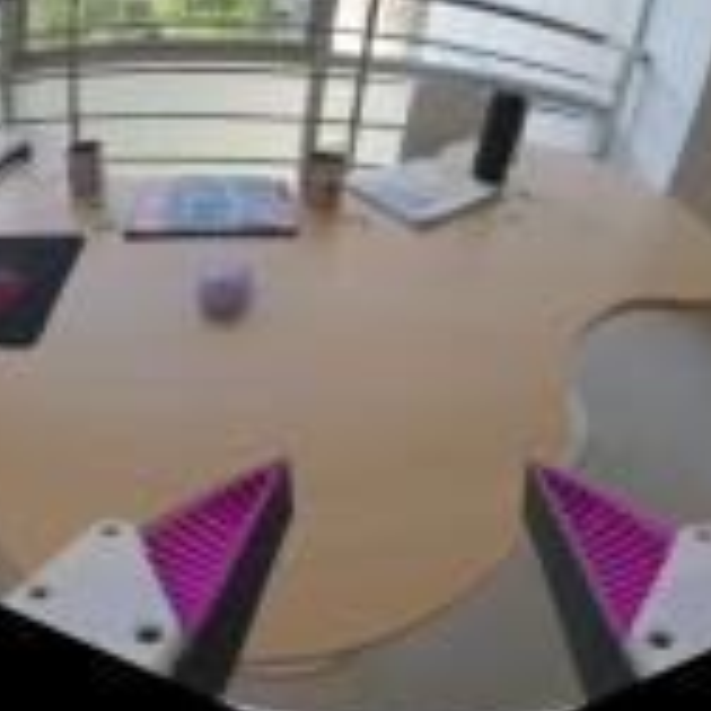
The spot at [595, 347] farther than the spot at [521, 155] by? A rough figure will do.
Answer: 75 centimetres.
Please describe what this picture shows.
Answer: The picture shows an open gripper with magenta ribbed fingers above a curved wooden table that holds a round lavender object, flat book-like items, two can-like containers, a dark cylinder and a dark mat, with metal railings behind it.
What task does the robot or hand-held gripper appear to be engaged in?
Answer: The open gripper appears to be positioned over a table, possibly in preparation for picking up an object.
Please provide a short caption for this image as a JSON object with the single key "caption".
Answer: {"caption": "A gripper with magenta fingers facing assorted objects on a wooden table"}
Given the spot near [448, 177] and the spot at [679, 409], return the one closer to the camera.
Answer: The spot near [448, 177].
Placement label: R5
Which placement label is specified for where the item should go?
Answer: The specified placement label is R5.
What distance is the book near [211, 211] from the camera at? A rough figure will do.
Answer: 75 centimetres.
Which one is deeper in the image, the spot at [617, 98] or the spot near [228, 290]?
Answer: The spot at [617, 98].
